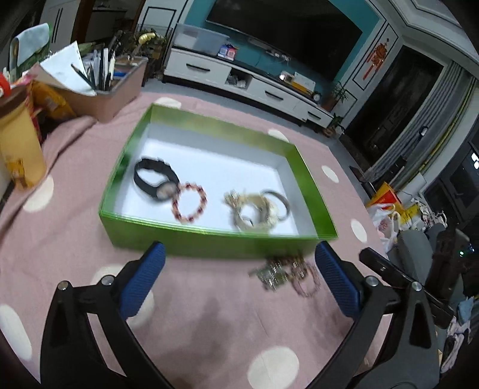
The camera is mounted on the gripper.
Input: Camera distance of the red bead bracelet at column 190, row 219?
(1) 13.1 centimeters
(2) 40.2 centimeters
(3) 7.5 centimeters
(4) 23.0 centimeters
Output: (4) 23.0 centimeters
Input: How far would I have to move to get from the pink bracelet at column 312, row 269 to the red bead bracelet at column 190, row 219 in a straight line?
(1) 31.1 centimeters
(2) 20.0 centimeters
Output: (2) 20.0 centimeters
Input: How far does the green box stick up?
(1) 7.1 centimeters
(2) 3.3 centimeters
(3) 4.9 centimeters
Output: (1) 7.1 centimeters
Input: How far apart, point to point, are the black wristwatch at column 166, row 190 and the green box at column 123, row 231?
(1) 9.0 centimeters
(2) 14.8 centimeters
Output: (1) 9.0 centimeters
